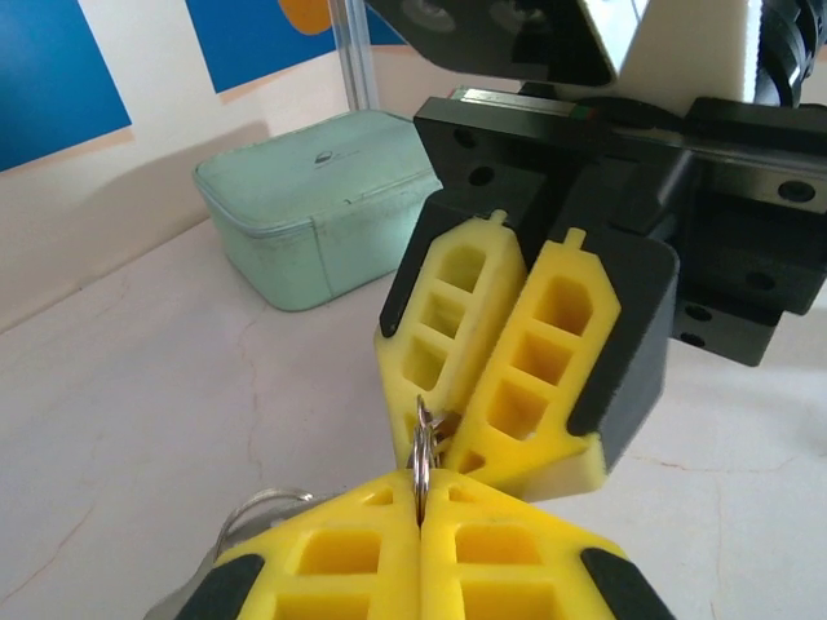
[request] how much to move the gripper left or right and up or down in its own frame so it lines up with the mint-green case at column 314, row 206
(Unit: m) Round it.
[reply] left by 0.09 m / down by 0.04 m
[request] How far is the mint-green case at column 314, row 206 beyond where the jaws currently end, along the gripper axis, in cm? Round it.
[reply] 37 cm
